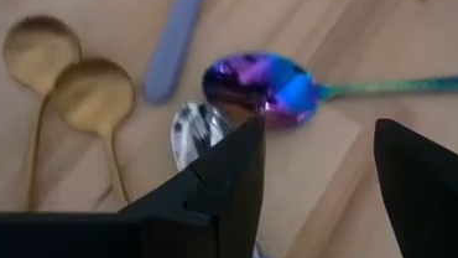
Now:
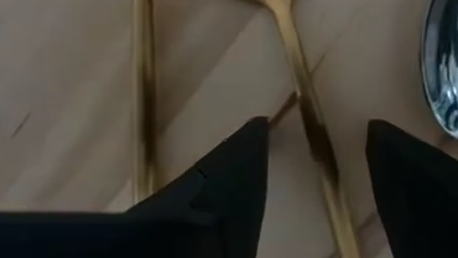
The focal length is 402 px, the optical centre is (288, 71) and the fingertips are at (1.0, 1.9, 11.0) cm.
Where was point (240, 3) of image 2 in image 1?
[87, 134]
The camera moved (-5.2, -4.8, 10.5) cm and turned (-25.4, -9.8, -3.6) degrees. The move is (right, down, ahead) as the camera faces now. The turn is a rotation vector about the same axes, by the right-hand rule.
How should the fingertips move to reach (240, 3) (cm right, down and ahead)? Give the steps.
Match in image 1: (87, 134)
Lens distortion: small
With the camera's turn undone = (87, 134) rotated by (25.4, 9.8, 3.6) degrees = (164, -57)
Disparity in x = 164 - 240 = -76 px
Pixels from centre = 164 - 288 = -124 px
Depth = (focal length × move right - pixels from centre × move ahead) / disparity = (402 × (-5.2) - (-124) × 10.5) / (-76) = (-2090.4 - (-1302)) / (-76) = -788.4 / (-76) = 10.4 cm
Right of the camera = (x - centre x) × depth / focal length = (240 - 288) × 10.4 / 402 = -1.2 cm
Down from the camera = (y - centre y) × depth / focal length = (3 - 71) × 10.4 / 402 = -1.8 cm
Offset = (right, down, depth) - fingertips = (-1.2, -1.8, 10.4) - (1.0, 1.9, 11.0) = (-2.2, -3.7, -0.6) cm
Between the fingers? no
